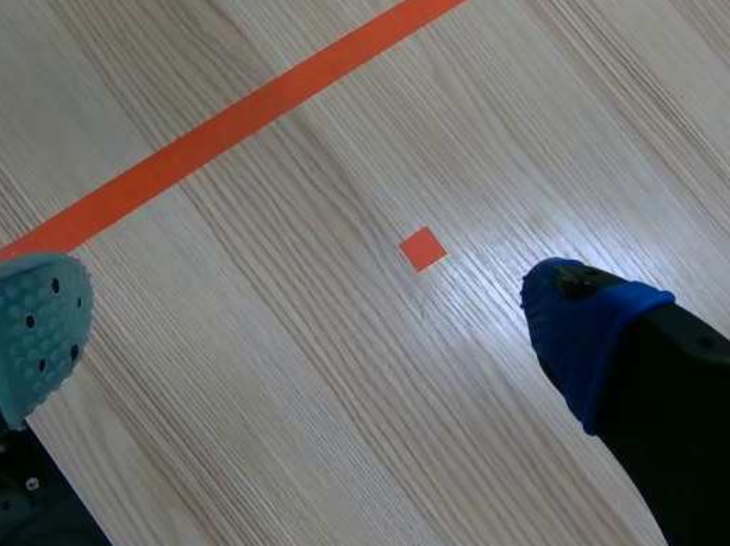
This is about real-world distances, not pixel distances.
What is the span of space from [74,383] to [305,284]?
0.406ft

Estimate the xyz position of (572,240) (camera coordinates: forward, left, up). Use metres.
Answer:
(0.320, -0.121, 0.019)

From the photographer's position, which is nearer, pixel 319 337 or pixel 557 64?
pixel 319 337

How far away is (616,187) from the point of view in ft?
1.08

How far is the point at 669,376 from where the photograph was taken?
0.247 ft

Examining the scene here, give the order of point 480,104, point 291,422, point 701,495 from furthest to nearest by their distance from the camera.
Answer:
point 480,104 → point 291,422 → point 701,495

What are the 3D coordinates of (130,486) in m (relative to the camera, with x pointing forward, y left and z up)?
(0.262, 0.113, -0.103)

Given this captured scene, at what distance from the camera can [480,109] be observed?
1.071 feet

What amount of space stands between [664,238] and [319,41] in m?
0.24

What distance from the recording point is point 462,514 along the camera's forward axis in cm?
28.3

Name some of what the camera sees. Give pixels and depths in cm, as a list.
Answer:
- tabletop (320, 461): 27.7 cm

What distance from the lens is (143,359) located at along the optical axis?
0.895ft

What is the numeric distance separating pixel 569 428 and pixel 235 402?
17.9cm

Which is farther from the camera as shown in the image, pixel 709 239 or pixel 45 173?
pixel 709 239

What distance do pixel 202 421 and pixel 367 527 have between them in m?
0.10

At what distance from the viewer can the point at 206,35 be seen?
0.31 meters

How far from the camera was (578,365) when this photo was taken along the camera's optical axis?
94 millimetres

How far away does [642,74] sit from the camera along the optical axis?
349 millimetres
